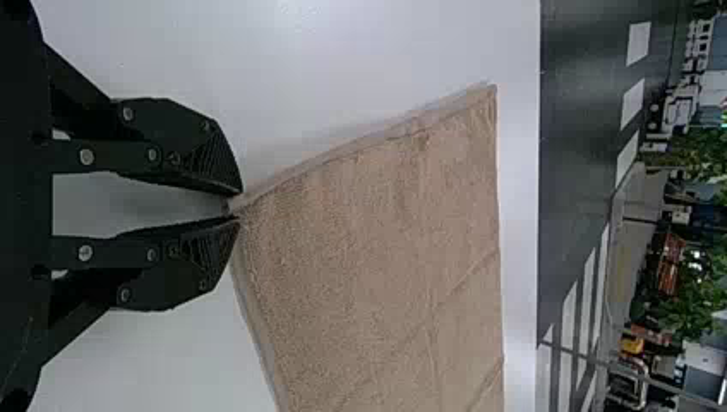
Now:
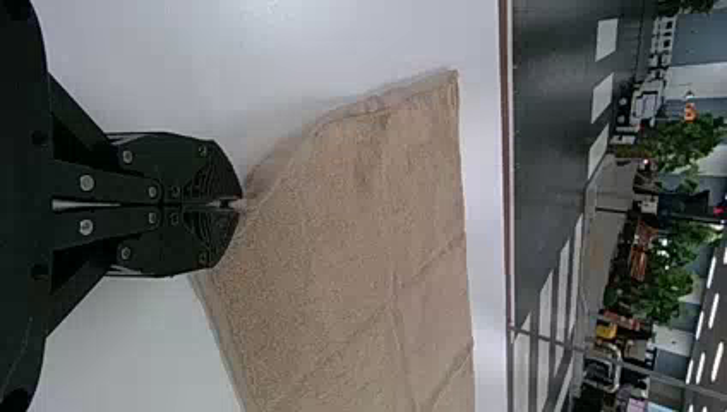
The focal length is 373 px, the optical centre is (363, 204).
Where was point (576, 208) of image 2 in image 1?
[603, 218]
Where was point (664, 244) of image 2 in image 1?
[696, 256]
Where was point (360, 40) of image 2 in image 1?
[407, 57]
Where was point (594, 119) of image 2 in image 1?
[623, 126]
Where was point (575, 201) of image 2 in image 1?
[601, 211]
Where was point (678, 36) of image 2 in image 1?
[715, 40]
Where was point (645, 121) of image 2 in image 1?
[678, 127]
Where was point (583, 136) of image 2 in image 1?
[611, 143]
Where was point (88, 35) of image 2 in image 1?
[164, 61]
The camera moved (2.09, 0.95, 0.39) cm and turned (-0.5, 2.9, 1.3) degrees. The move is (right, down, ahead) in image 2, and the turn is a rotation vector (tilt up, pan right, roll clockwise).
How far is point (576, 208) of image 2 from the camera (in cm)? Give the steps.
Match in image 1: (603, 218)
Lens distortion: small
With the camera's turn undone = (603, 218) rotated by (0.5, -2.9, -1.3) degrees = (577, 209)
Parallax in x = 577 - 576 = 1 px, too small to triangulate
Depth ≈ 558.7 cm
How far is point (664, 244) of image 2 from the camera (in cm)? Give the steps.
Match in image 1: (696, 256)
Lens distortion: small
With the camera's turn undone = (696, 256) rotated by (0.5, -2.9, -1.3) degrees = (664, 244)
Parallax in x = 664 - 664 = 0 px, too small to triangulate
Depth ≈ 1037.9 cm
